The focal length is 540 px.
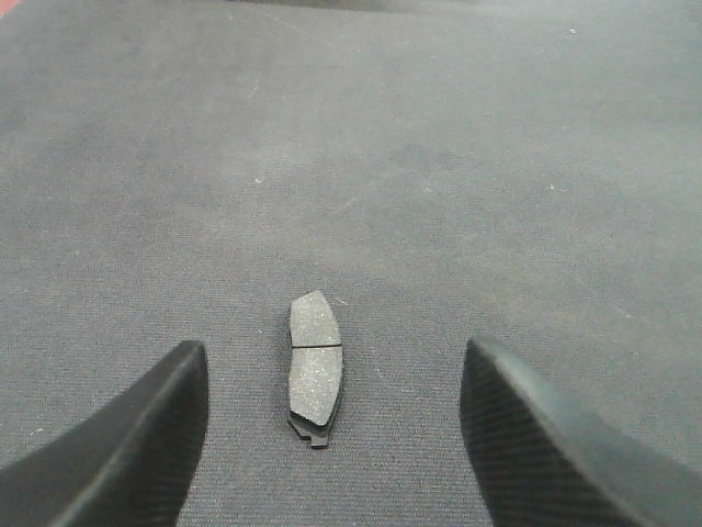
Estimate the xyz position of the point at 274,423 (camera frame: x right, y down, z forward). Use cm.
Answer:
(-3.8, 10.9, 32.3)

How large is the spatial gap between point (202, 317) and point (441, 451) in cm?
17.9

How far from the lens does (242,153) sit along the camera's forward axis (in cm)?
52.3

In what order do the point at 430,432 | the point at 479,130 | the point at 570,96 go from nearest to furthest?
the point at 430,432, the point at 479,130, the point at 570,96

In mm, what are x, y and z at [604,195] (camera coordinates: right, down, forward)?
(249, -41, 508)

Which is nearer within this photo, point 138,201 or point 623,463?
point 623,463

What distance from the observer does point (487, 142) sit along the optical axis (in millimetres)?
564

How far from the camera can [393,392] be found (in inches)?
13.51

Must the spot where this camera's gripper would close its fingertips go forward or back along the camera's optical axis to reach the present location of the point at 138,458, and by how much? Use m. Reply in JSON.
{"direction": "back", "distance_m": 0.041}

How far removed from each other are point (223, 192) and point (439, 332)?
0.22 meters

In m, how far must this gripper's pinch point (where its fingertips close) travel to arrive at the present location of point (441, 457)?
0.22

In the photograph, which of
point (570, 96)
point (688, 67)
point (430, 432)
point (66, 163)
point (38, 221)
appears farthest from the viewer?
point (688, 67)

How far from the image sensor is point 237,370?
347 millimetres

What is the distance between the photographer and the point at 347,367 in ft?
1.16

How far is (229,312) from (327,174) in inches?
7.15

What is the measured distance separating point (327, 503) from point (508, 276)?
0.22 m

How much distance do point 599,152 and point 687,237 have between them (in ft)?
0.43

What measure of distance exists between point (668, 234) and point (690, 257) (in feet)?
0.09

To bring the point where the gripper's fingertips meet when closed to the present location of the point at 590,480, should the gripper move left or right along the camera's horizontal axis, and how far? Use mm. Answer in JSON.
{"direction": "right", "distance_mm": 32}

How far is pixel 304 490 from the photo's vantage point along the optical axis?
297mm

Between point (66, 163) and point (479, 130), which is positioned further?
point (479, 130)

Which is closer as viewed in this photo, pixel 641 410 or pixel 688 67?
pixel 641 410

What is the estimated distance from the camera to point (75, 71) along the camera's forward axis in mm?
619

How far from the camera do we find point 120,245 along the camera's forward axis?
0.42 meters

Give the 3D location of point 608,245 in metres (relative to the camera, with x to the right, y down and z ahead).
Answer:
(0.227, 0.005, 0.457)

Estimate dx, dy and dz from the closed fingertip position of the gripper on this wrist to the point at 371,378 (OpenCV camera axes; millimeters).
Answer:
(21, 59, 229)

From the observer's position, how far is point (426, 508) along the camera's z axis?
0.29m
